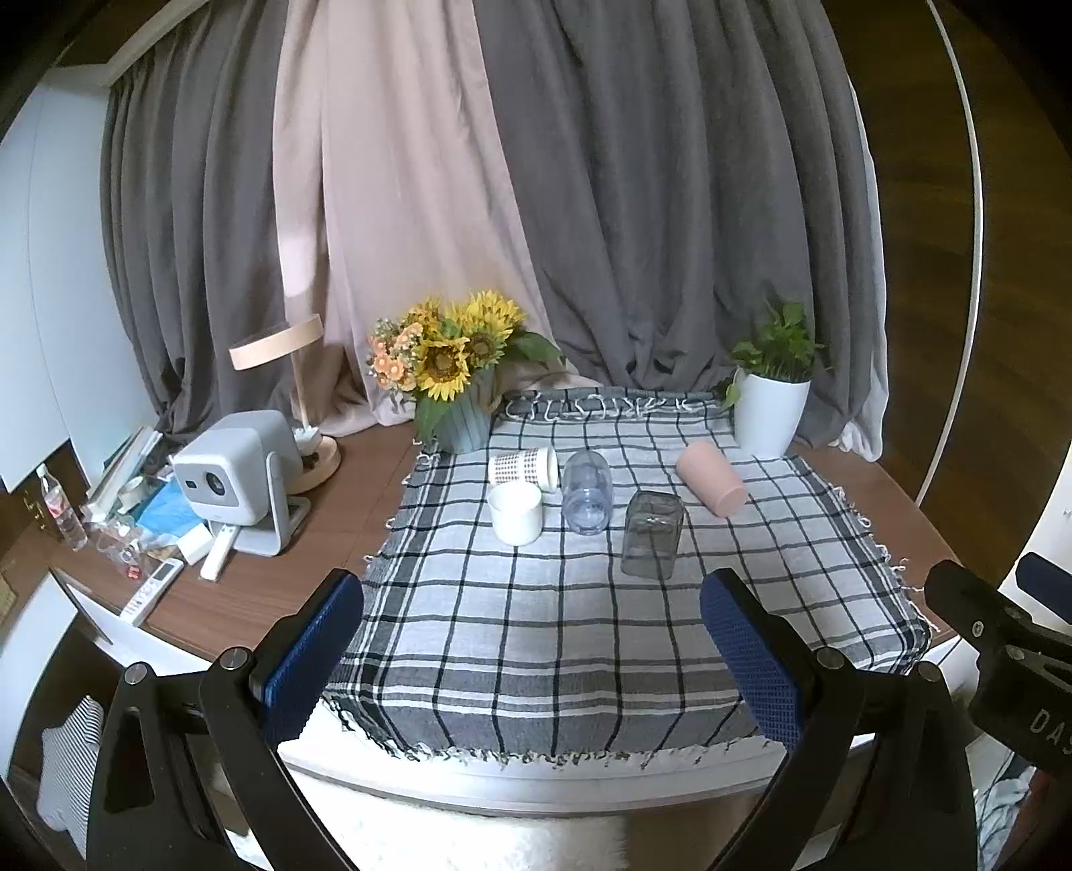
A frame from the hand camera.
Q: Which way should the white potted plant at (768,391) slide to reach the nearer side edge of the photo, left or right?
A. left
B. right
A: B.
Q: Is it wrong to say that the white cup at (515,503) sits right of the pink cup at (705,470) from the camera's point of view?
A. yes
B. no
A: A.
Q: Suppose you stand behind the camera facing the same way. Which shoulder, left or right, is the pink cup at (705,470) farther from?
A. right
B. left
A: B.
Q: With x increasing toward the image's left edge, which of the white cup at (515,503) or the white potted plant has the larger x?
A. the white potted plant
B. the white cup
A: B.
